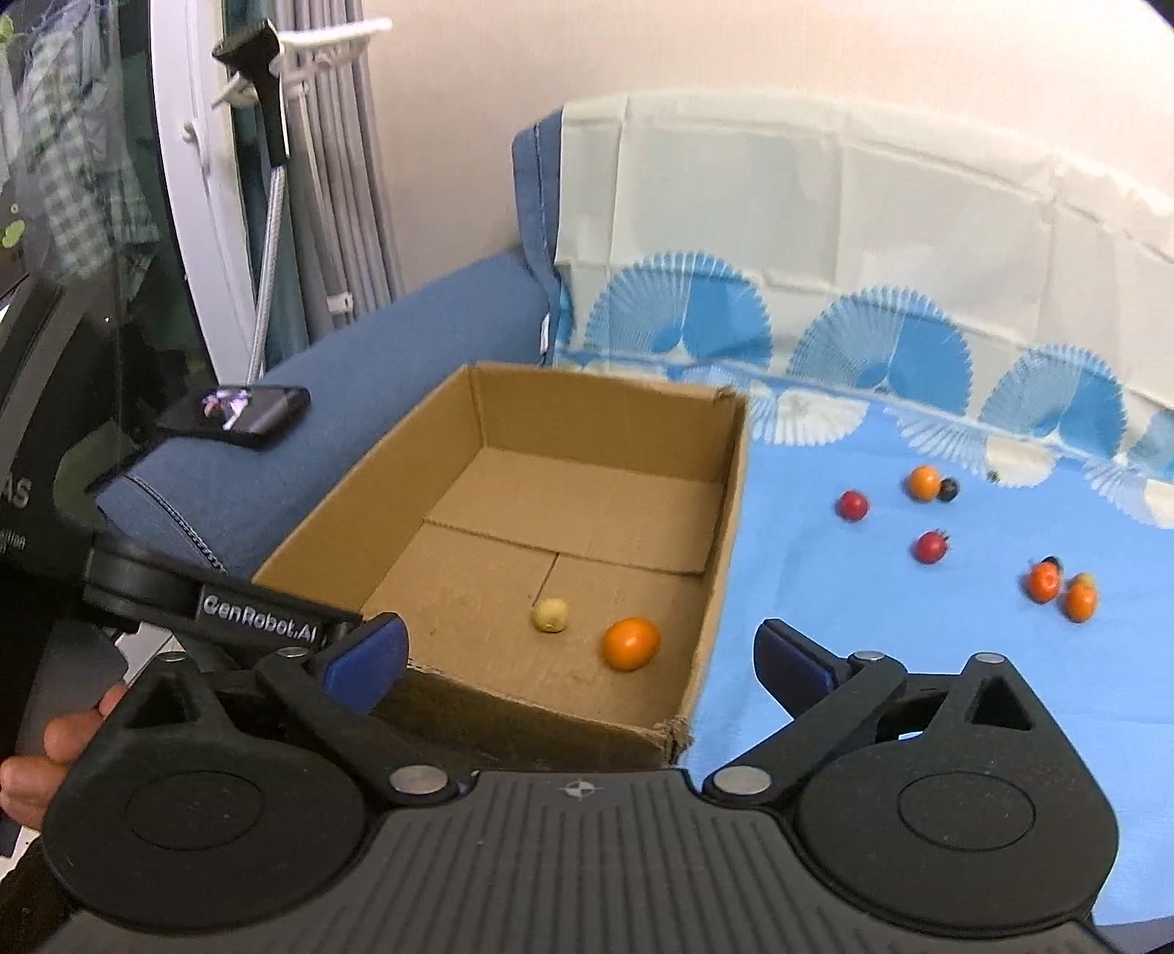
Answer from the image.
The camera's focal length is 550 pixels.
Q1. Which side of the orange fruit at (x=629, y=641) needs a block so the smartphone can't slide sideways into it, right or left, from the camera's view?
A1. Left

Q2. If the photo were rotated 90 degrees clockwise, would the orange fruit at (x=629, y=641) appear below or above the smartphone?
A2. Below

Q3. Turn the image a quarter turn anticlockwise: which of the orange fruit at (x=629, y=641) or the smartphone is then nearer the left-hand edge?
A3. The smartphone

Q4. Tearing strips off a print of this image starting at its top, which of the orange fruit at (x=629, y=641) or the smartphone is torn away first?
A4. The smartphone

